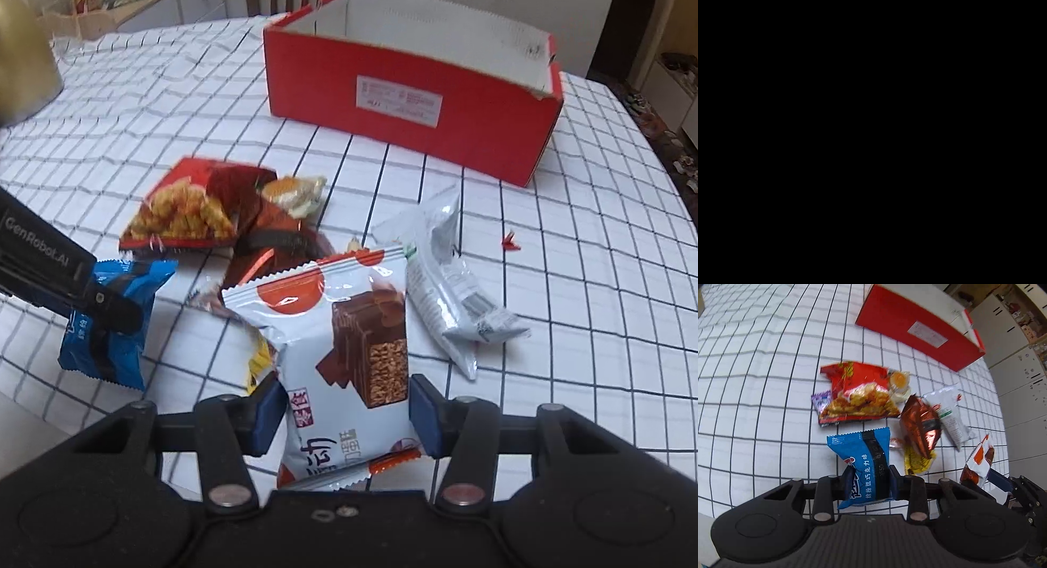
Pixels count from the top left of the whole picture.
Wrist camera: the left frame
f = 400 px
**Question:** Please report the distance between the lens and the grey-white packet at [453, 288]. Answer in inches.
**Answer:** Around 9.6 inches

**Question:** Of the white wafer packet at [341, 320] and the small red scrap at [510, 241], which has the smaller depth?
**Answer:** The white wafer packet

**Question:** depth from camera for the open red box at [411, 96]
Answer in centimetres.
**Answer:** Around 32.0 centimetres

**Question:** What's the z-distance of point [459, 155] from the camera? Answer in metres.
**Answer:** Around 0.353 metres

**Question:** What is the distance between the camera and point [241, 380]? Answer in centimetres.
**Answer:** Around 23.9 centimetres

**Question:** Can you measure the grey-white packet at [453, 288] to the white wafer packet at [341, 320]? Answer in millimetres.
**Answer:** Around 134 millimetres

